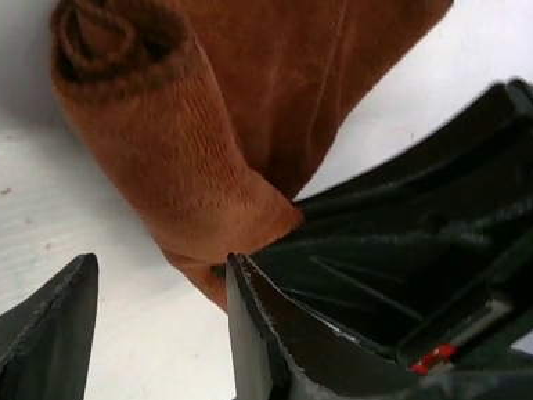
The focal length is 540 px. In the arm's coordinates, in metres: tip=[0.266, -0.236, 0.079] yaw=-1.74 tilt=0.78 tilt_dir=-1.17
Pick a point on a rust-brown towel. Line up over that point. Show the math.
Rust-brown towel: at (222, 38)
Spot straight below the gripper: (44, 170)
Gap right in the image ≈ 0.076 m
Gap up in the image ≈ 0.039 m
Image right, in the arm's axes = (cos(yaw), sin(yaw)) = (cos(-1.74), sin(-1.74)) = (-0.168, -0.986)
Image up, in the arm's axes = (-sin(yaw), cos(yaw)) = (0.986, -0.168)
Move = gap right × image right + gap up × image up = 0.076 × (-0.168, -0.986) + 0.039 × (0.986, -0.168) = (0.026, -0.081) m
Goal = tip + move = (0.266, -0.236) + (0.026, -0.081) = (0.292, -0.317) m
Distance to move = √(0.026² + (-0.081)²) = 0.085 m
Lined up to begin with (within 0.02 m)? 0.085 ≥ 0.02, so no
